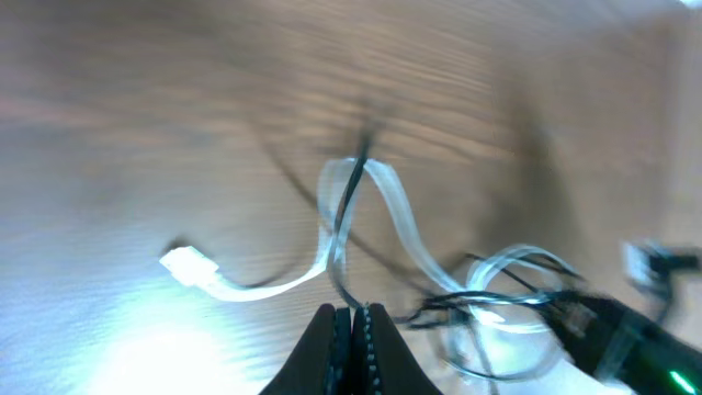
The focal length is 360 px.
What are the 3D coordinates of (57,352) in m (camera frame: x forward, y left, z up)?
(0.200, 0.168, -0.088)

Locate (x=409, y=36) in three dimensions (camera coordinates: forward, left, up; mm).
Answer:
(329, -52, 149)

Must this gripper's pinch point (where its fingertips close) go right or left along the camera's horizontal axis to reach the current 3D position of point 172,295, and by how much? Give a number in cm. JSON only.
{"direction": "left", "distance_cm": 11.7}

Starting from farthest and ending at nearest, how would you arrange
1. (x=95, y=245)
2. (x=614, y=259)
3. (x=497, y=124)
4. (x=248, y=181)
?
1. (x=614, y=259)
2. (x=497, y=124)
3. (x=248, y=181)
4. (x=95, y=245)

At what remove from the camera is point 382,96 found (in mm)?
315

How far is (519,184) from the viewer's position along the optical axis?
442 millimetres

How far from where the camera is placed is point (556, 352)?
525 mm

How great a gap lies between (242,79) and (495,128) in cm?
28.7

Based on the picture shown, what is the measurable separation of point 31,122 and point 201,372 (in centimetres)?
18.4

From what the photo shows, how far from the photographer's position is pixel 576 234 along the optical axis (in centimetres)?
53.2

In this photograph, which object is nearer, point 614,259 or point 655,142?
point 614,259

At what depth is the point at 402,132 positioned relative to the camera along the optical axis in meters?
0.331

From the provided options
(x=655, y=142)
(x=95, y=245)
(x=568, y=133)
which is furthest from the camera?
(x=655, y=142)

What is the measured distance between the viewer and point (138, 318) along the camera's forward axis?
0.222m

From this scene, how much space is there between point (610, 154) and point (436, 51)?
42.1 cm

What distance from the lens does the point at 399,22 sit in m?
0.321

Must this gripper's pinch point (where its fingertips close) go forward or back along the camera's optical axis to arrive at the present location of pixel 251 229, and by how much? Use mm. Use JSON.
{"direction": "forward", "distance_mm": 163}

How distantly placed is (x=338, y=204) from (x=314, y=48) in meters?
0.125

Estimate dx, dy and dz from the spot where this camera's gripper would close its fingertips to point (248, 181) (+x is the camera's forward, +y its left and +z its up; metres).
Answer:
(0.160, 0.074, 0.046)

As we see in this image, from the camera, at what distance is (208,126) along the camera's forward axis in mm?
238

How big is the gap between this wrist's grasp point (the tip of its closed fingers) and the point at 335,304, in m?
0.216

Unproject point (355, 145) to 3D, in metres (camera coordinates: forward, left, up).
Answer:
(0.304, -0.002, 0.045)

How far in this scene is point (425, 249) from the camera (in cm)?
35.8

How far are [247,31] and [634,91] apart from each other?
0.685 meters

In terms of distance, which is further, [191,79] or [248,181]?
[248,181]

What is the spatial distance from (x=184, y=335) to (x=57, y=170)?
126mm

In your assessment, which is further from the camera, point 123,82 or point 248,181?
point 248,181
